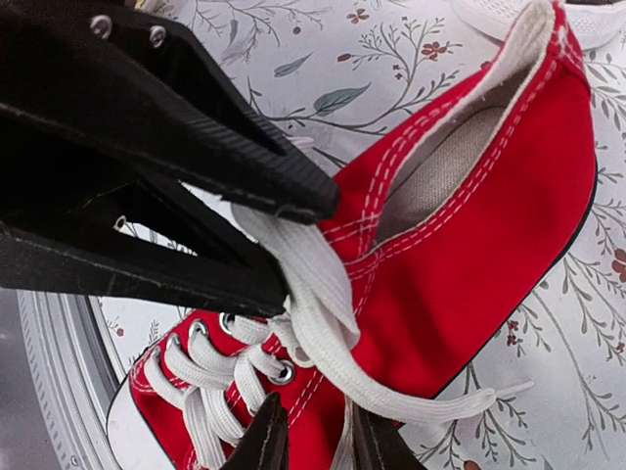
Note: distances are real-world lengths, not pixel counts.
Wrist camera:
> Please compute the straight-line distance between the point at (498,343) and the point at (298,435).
about 0.082 m
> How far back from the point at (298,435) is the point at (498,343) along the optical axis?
about 0.039 m
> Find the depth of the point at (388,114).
about 0.149 m
